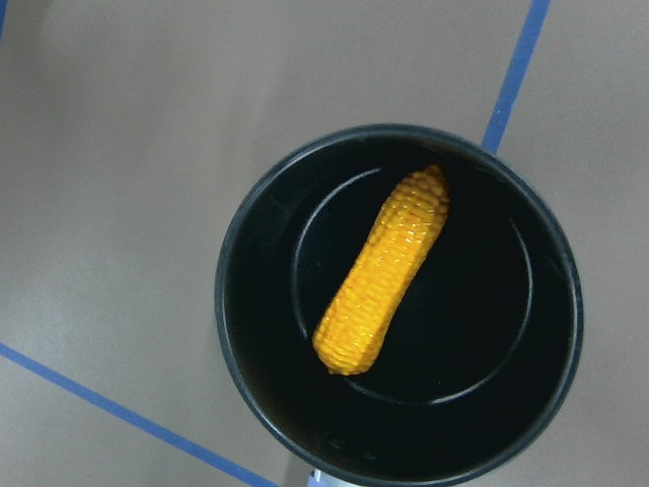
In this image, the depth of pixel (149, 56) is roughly 34.5 centimeters.
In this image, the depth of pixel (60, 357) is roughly 39.2 centimeters.
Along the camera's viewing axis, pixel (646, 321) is 26.4 centimeters out.
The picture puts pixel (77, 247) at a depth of 37.8 centimeters.
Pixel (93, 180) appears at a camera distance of 36.8 centimeters.
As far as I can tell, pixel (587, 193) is 26.8 centimeters from the camera.
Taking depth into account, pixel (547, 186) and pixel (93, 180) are 32.6 centimeters apart.
